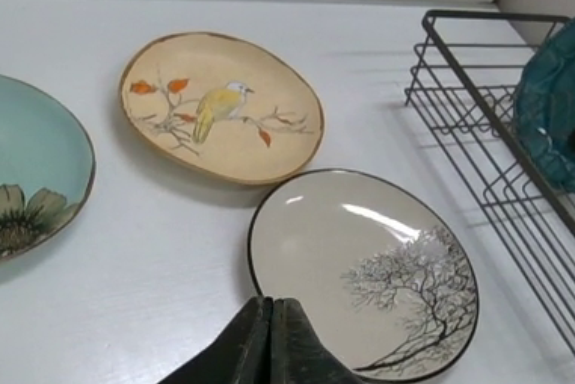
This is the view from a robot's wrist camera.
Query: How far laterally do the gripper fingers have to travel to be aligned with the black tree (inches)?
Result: 5.0 inches to the right, roughly.
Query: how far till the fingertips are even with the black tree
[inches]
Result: Roughly 9.2 inches ahead of the tips.
